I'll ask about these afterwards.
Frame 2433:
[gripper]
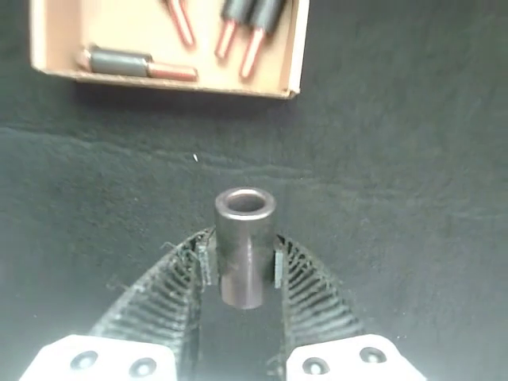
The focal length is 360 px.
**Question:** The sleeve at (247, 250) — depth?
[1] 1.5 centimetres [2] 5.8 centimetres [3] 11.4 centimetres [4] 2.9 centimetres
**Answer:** 3

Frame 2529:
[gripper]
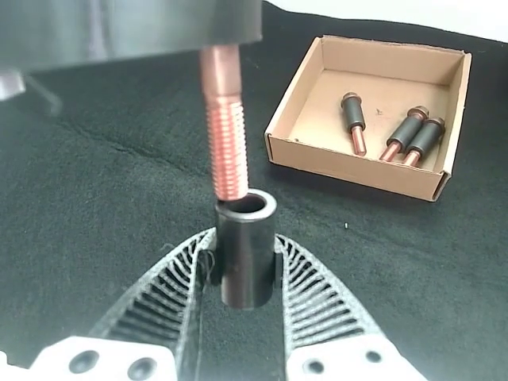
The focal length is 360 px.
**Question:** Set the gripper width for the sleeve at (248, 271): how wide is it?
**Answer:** 1.9 centimetres

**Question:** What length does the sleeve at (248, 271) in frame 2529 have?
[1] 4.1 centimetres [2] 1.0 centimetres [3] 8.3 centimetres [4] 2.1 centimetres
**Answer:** 1

